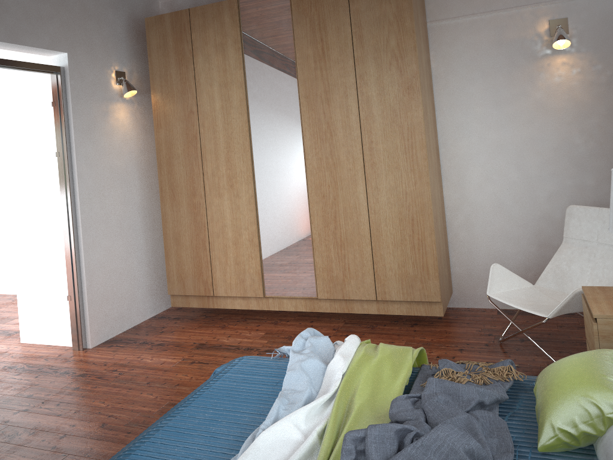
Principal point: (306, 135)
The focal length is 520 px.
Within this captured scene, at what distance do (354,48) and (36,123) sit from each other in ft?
8.18

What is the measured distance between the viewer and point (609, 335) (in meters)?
2.19

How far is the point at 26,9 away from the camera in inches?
141

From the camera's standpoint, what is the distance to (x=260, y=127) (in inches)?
156

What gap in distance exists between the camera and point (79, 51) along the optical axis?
3.99 m

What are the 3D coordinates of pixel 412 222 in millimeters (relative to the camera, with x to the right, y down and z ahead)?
(713, 589, 3527)

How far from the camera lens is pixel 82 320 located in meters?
3.83

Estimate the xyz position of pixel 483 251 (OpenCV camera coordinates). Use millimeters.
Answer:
(1334, 877, 3926)

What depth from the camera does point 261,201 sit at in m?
3.97

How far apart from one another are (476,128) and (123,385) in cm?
296

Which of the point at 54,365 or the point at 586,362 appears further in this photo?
the point at 54,365

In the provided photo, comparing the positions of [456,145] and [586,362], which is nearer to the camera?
[586,362]

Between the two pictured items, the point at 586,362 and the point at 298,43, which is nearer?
the point at 586,362

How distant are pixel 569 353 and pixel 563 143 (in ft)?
4.67

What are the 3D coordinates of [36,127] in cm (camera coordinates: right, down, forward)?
(-207, -6, 402)

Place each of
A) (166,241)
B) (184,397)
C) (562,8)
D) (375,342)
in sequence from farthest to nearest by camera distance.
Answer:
(166,241) > (562,8) > (375,342) > (184,397)

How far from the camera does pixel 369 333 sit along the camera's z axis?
11.9ft

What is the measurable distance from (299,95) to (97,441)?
2402 millimetres

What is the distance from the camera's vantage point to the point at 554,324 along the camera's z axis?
3.49 m

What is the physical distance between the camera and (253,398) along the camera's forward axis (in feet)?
7.20

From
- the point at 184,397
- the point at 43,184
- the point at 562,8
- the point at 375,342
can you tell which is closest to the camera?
the point at 184,397

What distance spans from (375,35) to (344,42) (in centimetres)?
23

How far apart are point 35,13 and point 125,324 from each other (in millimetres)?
2461
